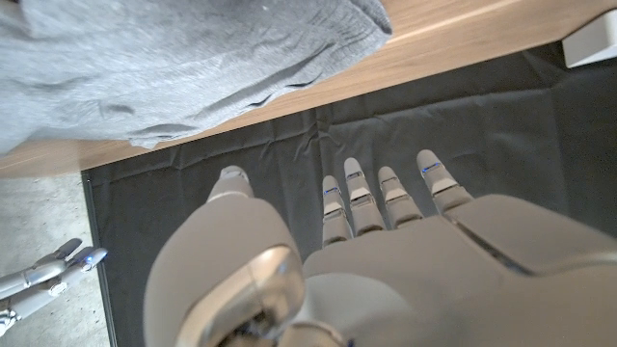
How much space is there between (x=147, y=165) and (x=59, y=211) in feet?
1.261

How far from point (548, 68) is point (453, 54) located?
154 millimetres

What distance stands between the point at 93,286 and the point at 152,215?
0.423 meters

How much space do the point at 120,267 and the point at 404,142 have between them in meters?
0.835

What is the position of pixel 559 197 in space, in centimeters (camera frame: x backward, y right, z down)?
(-35.8, 41.9, 2.0)

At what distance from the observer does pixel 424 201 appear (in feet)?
1.352

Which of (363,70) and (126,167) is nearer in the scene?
(363,70)

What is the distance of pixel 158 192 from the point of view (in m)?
0.576

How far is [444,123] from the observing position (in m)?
0.396

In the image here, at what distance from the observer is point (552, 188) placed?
359 mm

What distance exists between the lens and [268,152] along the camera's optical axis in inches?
19.13

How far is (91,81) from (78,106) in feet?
0.244

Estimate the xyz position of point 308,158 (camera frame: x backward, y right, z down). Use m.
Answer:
(-0.464, 0.000, -0.051)

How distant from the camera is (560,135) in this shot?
0.354 metres

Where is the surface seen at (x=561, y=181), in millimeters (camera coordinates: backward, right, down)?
(-356, 421, -3)

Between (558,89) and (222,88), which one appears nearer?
(222,88)

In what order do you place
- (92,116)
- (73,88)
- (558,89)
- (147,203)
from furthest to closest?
(147,203) → (558,89) → (92,116) → (73,88)

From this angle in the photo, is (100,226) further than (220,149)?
Yes

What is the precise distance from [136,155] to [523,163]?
874mm

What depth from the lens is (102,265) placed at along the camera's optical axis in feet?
2.149

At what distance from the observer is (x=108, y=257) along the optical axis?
646 mm

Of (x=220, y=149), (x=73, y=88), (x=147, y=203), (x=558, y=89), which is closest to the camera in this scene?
(x=73, y=88)

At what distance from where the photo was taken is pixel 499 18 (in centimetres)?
29.7
